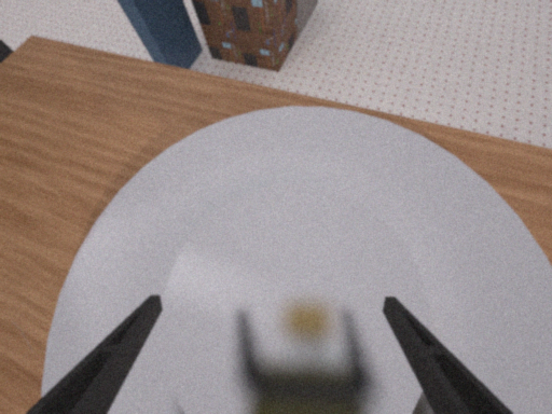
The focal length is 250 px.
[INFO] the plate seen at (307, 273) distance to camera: 15 centimeters
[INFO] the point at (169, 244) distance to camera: 17 centimeters
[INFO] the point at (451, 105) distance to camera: 125 centimeters
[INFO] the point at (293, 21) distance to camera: 142 centimeters
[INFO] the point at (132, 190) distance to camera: 18 centimeters
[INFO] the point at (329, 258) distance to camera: 16 centimeters
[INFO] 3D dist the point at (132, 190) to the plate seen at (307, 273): 13 centimeters
